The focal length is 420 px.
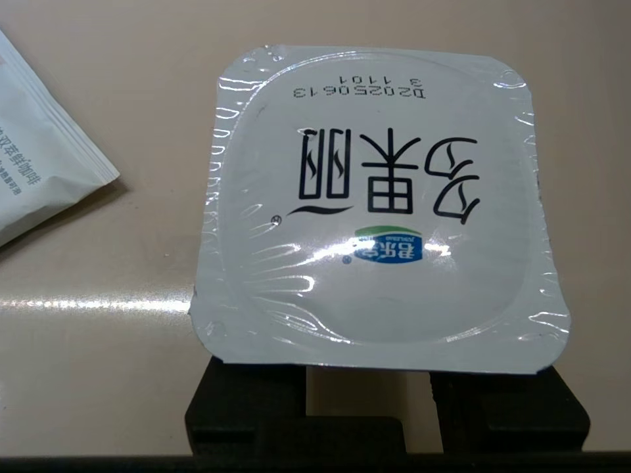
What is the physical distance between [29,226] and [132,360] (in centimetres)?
5.5

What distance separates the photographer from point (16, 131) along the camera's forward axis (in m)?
0.141

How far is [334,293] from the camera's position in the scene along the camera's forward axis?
0.249ft

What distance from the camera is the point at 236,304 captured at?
76mm

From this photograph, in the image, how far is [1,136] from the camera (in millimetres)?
140

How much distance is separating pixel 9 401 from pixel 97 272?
0.132 ft

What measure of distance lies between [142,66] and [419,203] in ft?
0.444

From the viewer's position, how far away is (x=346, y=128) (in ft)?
0.289

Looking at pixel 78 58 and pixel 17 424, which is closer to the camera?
pixel 17 424

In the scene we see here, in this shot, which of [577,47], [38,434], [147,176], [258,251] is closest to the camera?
[258,251]

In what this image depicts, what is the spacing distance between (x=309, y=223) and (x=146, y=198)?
8.4cm

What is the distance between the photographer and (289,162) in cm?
8.5

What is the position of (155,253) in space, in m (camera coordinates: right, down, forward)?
(-0.050, 0.005, 0.135)

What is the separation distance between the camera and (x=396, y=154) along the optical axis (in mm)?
86

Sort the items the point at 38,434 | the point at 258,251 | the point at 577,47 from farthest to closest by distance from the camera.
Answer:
the point at 577,47, the point at 38,434, the point at 258,251

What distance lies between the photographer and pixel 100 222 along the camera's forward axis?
0.138 metres

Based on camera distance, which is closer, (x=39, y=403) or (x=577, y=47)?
(x=39, y=403)

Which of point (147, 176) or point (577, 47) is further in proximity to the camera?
point (577, 47)

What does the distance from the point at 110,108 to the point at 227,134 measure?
0.091 m

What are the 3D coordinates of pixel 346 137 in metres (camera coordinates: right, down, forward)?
(0.006, -0.020, 0.087)

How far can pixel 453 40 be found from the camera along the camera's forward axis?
18.5 centimetres

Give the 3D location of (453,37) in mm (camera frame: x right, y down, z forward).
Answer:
(61, -88, 186)

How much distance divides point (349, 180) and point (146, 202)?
8.6cm
